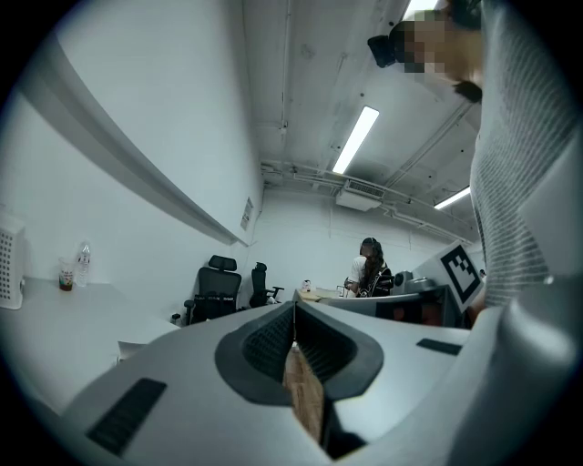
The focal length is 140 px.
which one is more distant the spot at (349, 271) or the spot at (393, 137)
Of the two, the spot at (349, 271) and the spot at (393, 137), the farther is the spot at (349, 271).
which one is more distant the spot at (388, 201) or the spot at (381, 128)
Of the two, the spot at (388, 201) and the spot at (381, 128), the farther is the spot at (388, 201).
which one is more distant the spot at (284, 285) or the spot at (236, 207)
Of the two, the spot at (284, 285) and the spot at (236, 207), the farther is the spot at (284, 285).
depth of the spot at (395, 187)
The spot at (395, 187) appears at a camera distance of 2.88 meters.
